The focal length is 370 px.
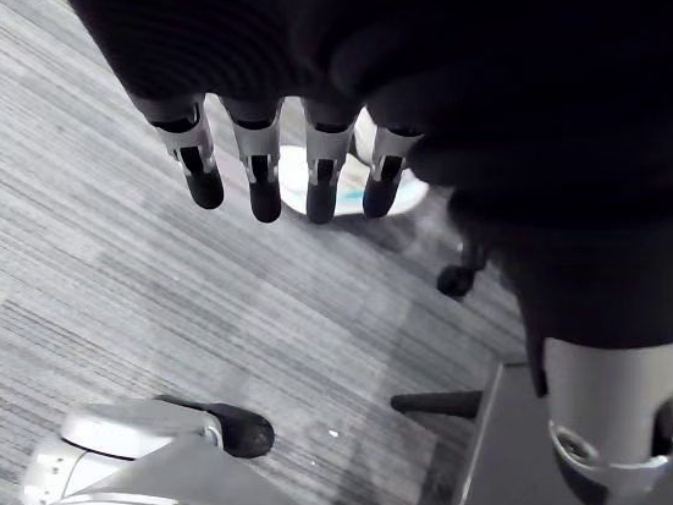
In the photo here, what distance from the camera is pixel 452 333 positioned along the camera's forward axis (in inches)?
28.05

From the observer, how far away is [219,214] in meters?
0.601

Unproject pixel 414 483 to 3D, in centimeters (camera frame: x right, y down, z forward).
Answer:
(13.2, 39.1, 60.6)

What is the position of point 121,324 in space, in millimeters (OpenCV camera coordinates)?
(-303, 102, 517)

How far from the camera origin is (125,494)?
0.172 m

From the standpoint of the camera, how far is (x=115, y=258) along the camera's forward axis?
0.534 metres

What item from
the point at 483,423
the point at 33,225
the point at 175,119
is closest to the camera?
the point at 175,119

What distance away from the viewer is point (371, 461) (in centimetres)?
58.7

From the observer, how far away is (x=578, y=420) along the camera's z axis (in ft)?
0.203

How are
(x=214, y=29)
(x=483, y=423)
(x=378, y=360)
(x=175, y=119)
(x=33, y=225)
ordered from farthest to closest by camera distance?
(x=378, y=360) → (x=33, y=225) → (x=483, y=423) → (x=175, y=119) → (x=214, y=29)

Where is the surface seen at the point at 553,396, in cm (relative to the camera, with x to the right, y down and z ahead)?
(3.9, 2.6, 6.5)

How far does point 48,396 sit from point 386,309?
1.678 feet

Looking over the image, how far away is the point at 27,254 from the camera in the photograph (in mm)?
500

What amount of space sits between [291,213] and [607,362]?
2.005ft

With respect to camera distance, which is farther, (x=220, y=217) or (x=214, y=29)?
(x=220, y=217)

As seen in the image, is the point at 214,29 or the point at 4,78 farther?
the point at 4,78

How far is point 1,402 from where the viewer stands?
17.73 inches

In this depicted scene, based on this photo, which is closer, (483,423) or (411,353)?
(483,423)

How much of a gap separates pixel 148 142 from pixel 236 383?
15.74 inches

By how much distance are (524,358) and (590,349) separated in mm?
403

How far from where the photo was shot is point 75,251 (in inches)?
20.43

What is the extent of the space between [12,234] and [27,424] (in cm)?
25.0

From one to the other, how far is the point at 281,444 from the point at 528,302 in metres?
0.572
